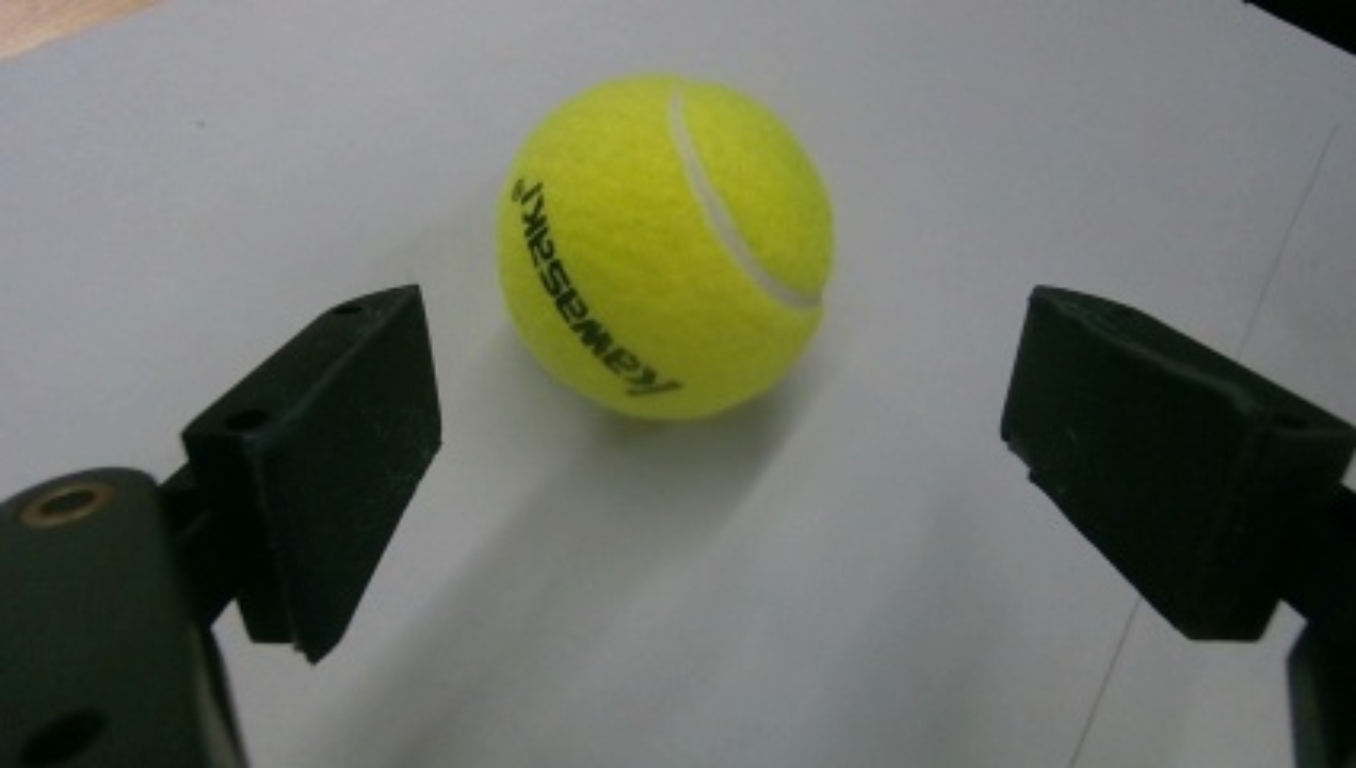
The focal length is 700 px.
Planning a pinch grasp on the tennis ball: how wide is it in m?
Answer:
It measures about 0.060 metres.
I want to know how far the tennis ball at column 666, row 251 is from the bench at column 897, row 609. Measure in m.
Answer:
About 0.090 metres.
